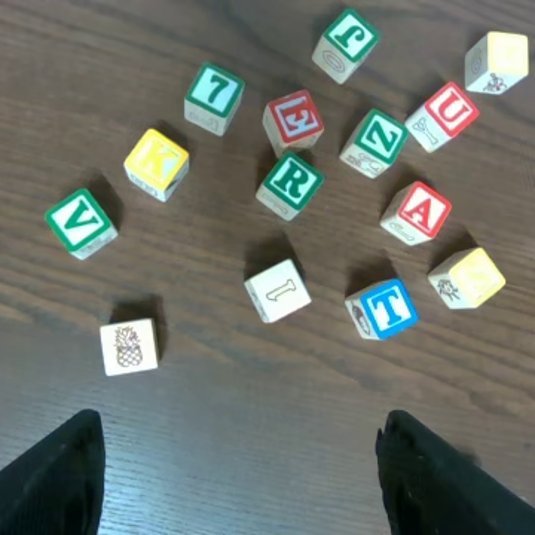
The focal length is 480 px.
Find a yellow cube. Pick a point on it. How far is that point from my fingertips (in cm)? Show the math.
Where the fingertips would meet: at (233, 439), depth ~ 9.5 cm
Yellow cube: at (156, 162), depth ~ 29.8 cm
Ahead = object depth - fingertip depth = 29.8 - 9.5 = 20.3 cm
Right of the fingertips ~ -4.9 cm
Down from the fingertips ~ -9.9 cm
Distance = sqrt(ahead**2 + right**2 + down**2) = sqrt(20.3**2 + (-4.9)**2 + (-9.9)**2) = 23.1 cm
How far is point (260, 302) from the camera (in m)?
0.30
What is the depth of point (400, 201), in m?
0.32
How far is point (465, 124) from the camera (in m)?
0.33
